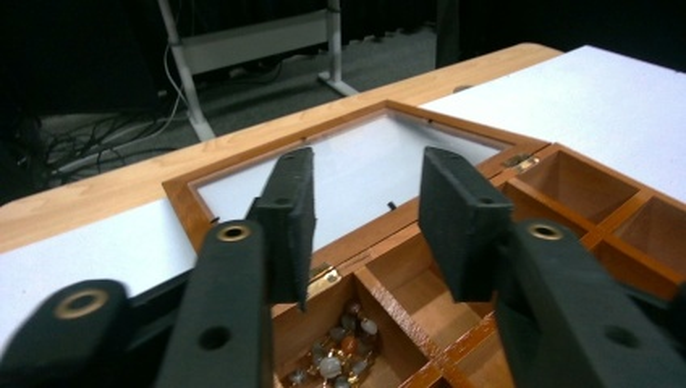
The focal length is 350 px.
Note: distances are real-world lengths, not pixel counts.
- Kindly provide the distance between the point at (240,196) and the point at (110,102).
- 65.7 inches
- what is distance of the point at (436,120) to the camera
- 13.7 inches
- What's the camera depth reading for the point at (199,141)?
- 63.3 inches
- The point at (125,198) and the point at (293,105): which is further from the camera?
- The point at (293,105)
